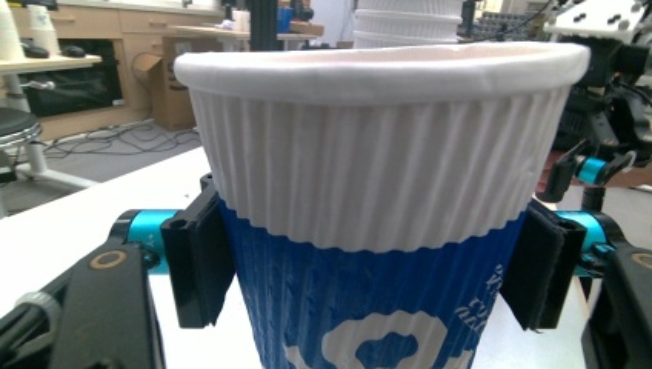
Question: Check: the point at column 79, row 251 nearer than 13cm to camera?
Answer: no

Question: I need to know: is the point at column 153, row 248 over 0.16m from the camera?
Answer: no

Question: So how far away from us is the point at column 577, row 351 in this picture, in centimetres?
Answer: about 25.7cm

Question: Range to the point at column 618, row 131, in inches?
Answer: about 9.5in

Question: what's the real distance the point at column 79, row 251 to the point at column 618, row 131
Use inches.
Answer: about 18.3in

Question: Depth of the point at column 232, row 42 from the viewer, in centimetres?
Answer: about 204.8cm

